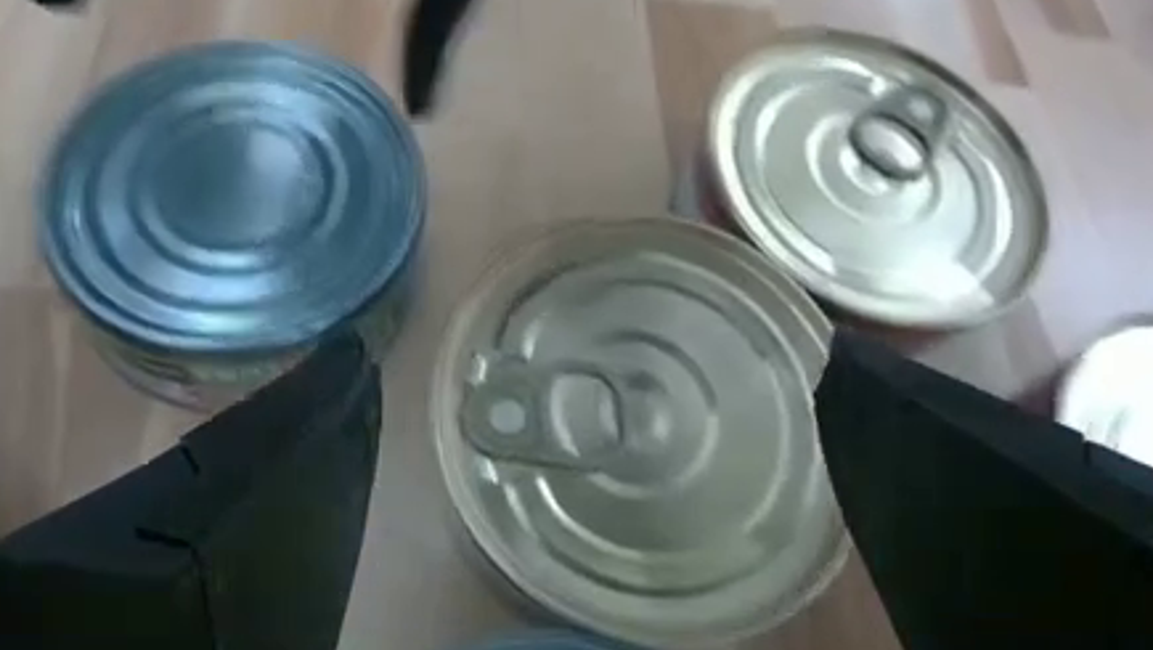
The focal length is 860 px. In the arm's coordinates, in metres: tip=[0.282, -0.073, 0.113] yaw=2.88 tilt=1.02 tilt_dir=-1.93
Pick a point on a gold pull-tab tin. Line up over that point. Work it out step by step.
Gold pull-tab tin: at (640, 417)
Where the gripper would land: (528, 526)
Offset right in the image ≈ 0.022 m
Offset up in the image ≈ 0.022 m
Image right, in the arm's axes = (cos(yaw), sin(yaw)) = (cos(2.88), sin(2.88)) = (-0.966, 0.259)
Image up, in the arm's axes = (-sin(yaw), cos(yaw)) = (-0.259, -0.966)
Move = offset right · image right + offset up · image up = 0.022 · (-0.966, 0.259) + 0.022 · (-0.259, -0.966) = (-0.027, -0.016) m
New position = tip + move = (0.282, -0.073) + (-0.027, -0.016) = (0.255, -0.089) m
Distance to move = √((-0.027)² + (-0.016)²) = 0.031 m
Lined up to begin with (within 0.02 m)? 0.031 ≥ 0.02, so no
